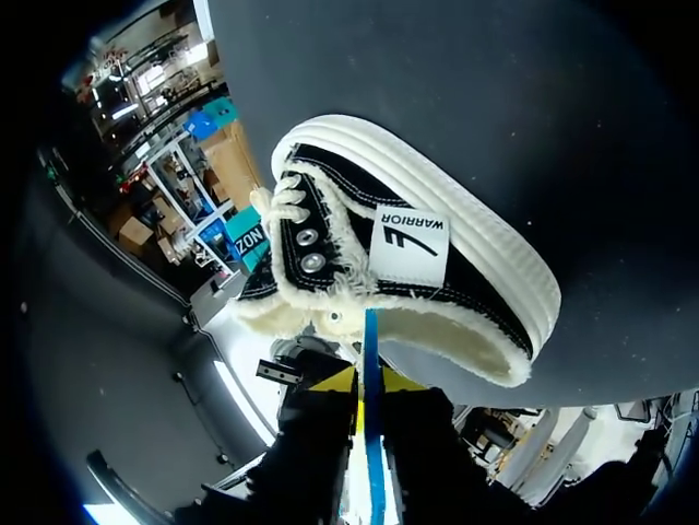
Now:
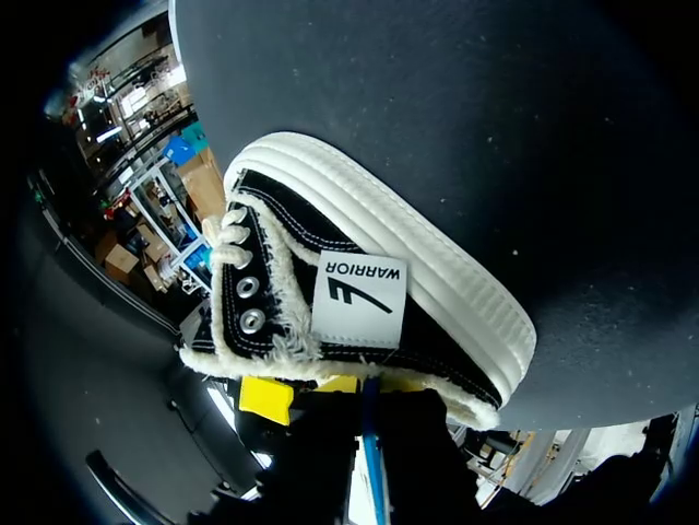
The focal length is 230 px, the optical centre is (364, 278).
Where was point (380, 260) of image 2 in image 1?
[427, 214]
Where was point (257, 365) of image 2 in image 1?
[319, 296]
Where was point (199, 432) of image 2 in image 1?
[202, 404]
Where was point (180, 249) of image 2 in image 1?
[196, 223]
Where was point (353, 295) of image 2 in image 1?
[405, 240]
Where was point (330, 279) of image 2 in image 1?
[385, 227]
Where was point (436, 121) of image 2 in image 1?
[476, 115]
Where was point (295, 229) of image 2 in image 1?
[350, 189]
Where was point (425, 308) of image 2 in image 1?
[465, 255]
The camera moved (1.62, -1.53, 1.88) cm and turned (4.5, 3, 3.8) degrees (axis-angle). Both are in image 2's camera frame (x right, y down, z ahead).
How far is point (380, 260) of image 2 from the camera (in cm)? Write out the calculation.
Match in image 1: (427, 214)
Lens distortion: small
Without the rotation = (427, 214) rotated by (-4.5, -3, -3.8) degrees = (410, 230)
Shift in x = 410 - 380 = 30 px
Pixels from centre = 410 - 364 = 46 px
Depth = (focal length * move right - pixels from centre * move ahead) / shift = (230 * 1.62 - 46 * 1.88) / 30 = (372.6 - 86.48) / 30 = 286.12 / 30 = 9.5 cm
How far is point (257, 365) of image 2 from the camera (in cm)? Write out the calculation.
Match in image 1: (319, 296)
Lens distortion: too large to triangulate
Estimated depth ≈ 7.3 cm
